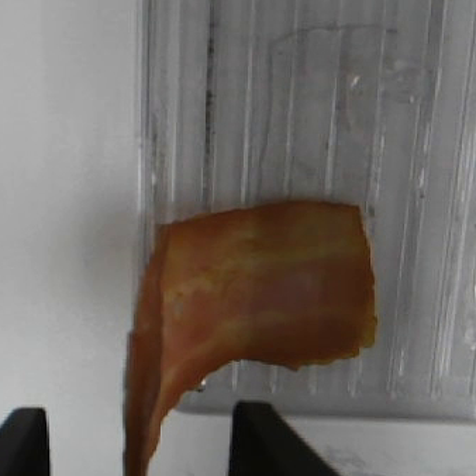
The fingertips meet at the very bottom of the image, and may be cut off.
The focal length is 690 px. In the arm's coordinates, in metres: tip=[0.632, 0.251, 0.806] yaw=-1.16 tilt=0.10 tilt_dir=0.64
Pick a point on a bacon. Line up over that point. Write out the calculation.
Bacon: at (271, 282)
Spot straight below the gripper: (137, 312)
Error right in the picture ≈ 0.036 m
Error up in the picture ≈ 0.012 m
Picture right, in the arm's axes = (cos(yaw), sin(yaw)) = (cos(-1.16), sin(-1.16)) = (0.399, -0.917)
Picture up, in the arm's axes = (-sin(yaw), cos(yaw)) = (0.917, 0.399)
Move = error right × picture right + error up × picture up = 0.036 × (0.399, -0.917) + 0.012 × (0.917, 0.399) = (0.025, -0.028) m
Target = tip + move = (0.632, 0.251) + (0.025, -0.028) = (0.657, 0.223) m
Length of the move = √(0.025² + (-0.028)²) = 0.038 m
Lined up before the move (within 0.02 m)? 0.038 ≥ 0.02, so no
